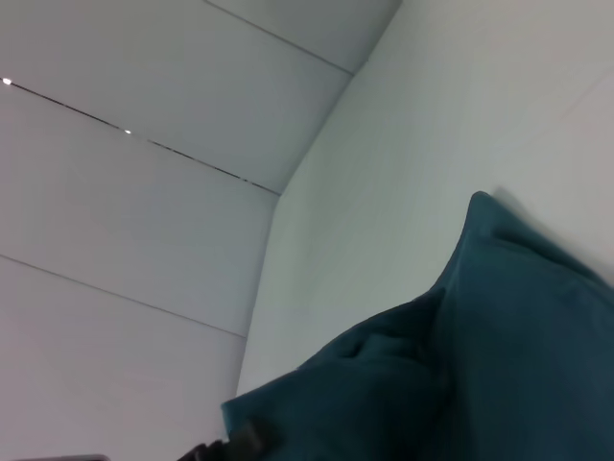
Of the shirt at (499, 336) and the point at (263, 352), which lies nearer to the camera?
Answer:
It's the shirt at (499, 336).
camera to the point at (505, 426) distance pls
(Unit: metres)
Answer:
It's 0.342 meters away.
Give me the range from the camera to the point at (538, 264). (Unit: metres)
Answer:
Depth: 0.363 meters.
